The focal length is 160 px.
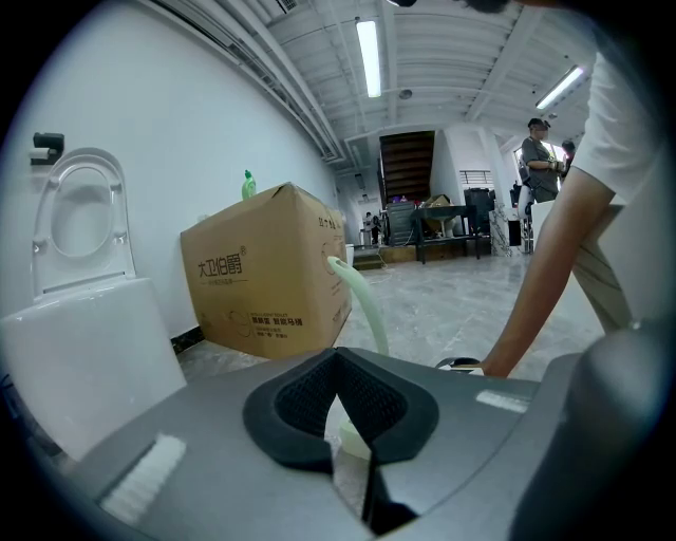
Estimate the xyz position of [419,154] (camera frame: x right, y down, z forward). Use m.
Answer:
(1.956, -2.727, 3.066)

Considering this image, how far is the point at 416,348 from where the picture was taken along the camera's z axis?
21.19 inches

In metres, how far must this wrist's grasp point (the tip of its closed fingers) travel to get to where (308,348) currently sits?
0.497

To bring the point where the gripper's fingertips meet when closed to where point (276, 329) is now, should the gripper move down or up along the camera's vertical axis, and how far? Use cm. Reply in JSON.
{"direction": "down", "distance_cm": 17.1}

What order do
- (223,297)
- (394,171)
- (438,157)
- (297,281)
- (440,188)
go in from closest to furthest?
(297,281) → (223,297) → (438,157) → (440,188) → (394,171)

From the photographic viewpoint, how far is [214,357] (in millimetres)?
594

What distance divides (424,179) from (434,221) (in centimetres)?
207.9

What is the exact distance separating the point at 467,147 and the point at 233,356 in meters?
5.380

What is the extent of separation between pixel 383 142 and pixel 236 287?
4061 millimetres

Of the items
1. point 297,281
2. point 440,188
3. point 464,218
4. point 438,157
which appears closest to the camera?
point 297,281

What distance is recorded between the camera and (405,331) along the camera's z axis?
67.3 cm

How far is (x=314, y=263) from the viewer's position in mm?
538

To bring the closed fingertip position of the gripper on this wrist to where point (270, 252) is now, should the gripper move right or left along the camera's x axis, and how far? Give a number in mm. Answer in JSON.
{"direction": "left", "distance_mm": 227}

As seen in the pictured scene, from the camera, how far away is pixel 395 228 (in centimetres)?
288.7

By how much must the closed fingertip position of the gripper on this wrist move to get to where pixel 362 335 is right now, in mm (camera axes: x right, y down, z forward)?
(111, 260, 606)

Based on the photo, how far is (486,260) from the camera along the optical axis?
1840mm

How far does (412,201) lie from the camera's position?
9.034ft

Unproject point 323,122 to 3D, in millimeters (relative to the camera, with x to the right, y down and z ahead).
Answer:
(-222, -2358, 2008)

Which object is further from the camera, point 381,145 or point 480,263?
point 381,145

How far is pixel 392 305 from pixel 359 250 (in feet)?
7.665

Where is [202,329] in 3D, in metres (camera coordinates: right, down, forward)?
(-0.805, 0.358, 0.748)

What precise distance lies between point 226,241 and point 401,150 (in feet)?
13.610

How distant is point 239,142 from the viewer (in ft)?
3.443

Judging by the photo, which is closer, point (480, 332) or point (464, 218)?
point (480, 332)

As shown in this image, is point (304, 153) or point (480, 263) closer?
point (480, 263)

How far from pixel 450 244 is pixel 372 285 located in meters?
2.000

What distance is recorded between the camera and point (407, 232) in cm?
283.3
